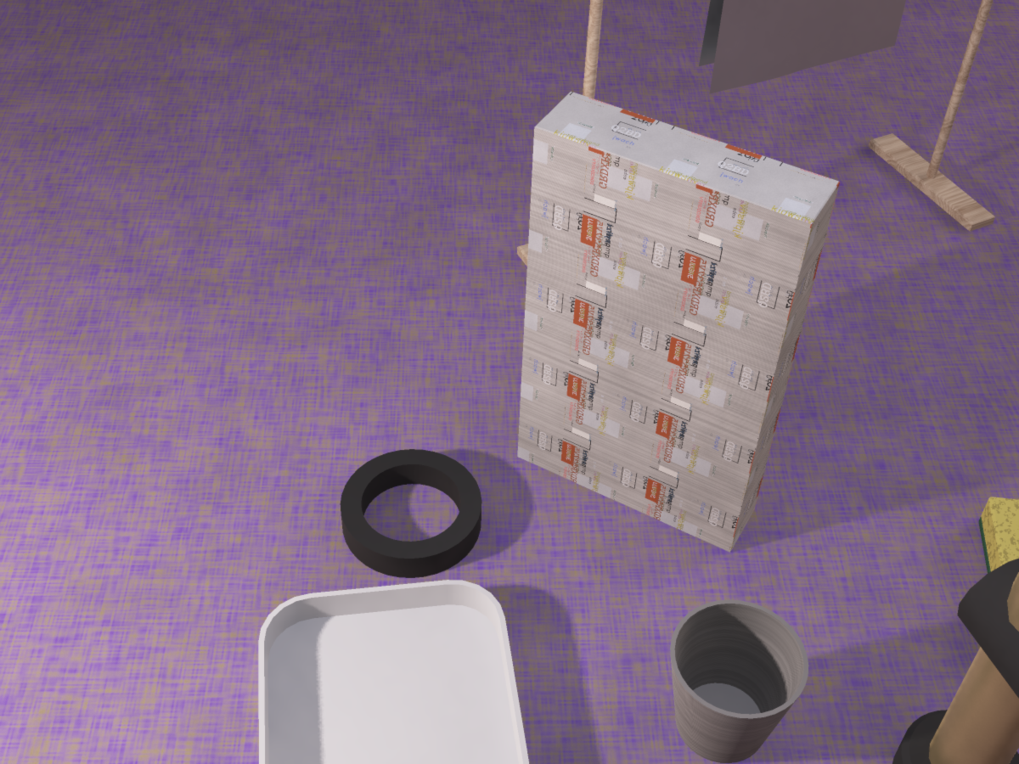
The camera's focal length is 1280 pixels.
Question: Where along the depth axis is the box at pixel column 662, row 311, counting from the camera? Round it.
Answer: ~86 cm

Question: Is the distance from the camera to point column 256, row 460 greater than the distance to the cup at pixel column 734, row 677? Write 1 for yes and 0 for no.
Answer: 1

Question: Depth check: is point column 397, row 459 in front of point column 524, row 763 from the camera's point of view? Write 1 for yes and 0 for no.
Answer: 0

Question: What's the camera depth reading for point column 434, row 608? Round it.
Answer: ~93 cm

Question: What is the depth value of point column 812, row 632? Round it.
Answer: ~93 cm

